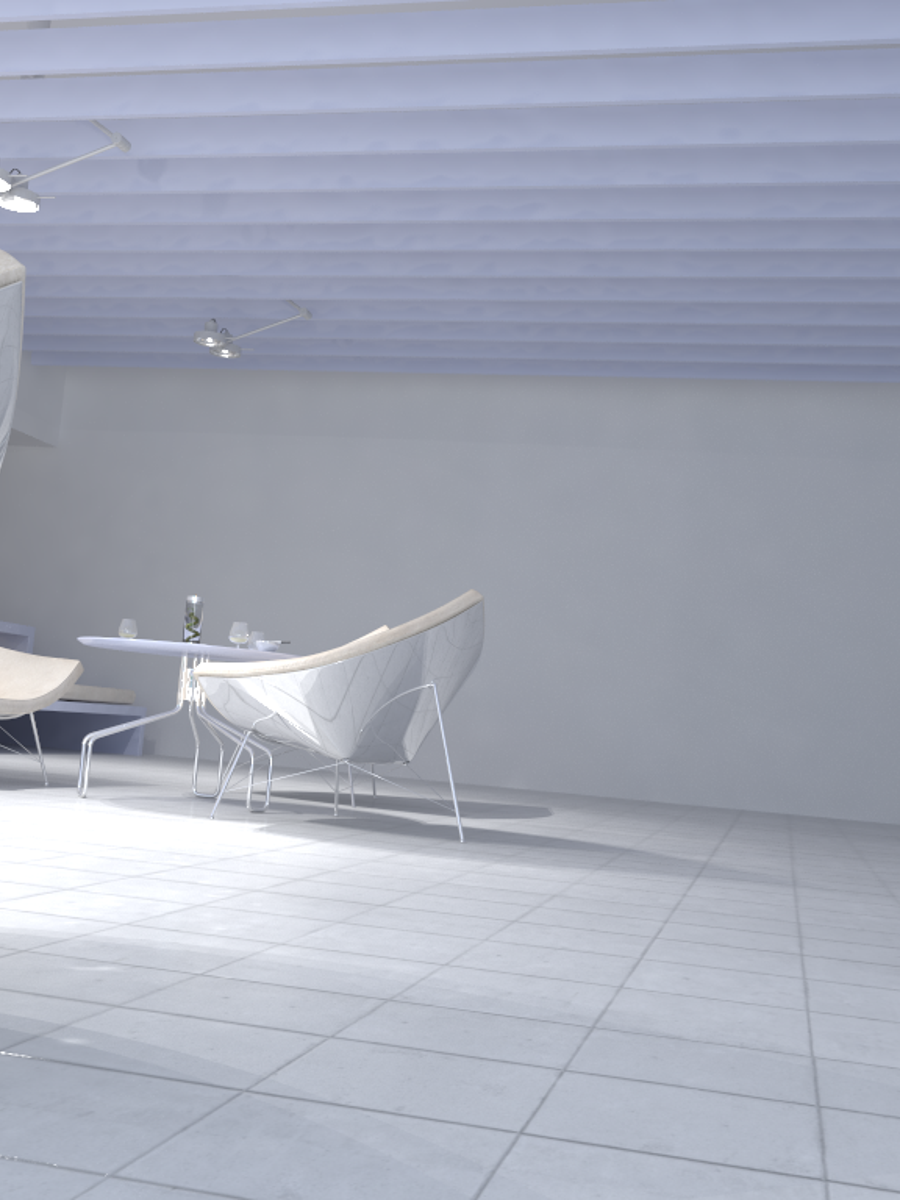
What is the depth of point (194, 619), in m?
4.864
